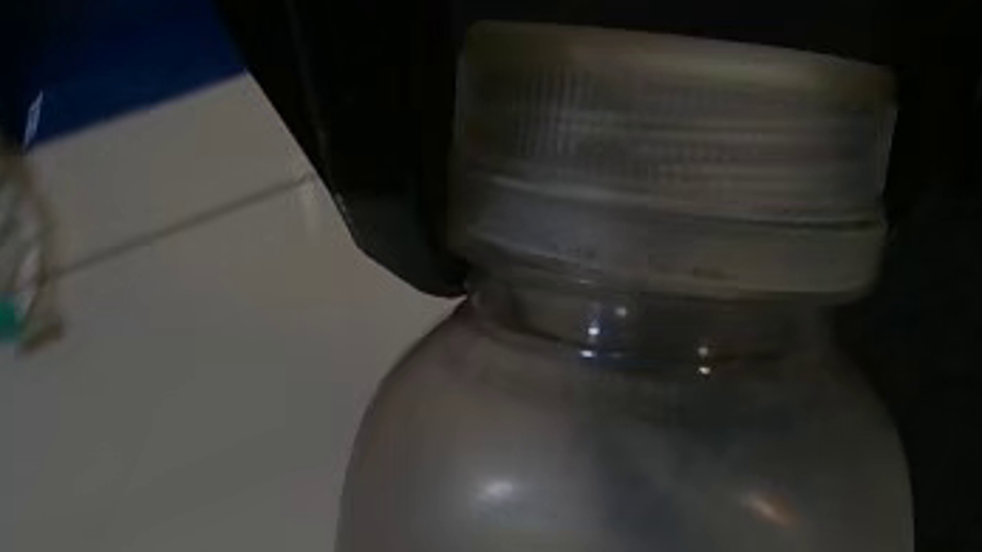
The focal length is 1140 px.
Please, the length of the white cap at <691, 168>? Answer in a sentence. Along its longest axis, the white cap at <691, 168> measures 0.032 meters.
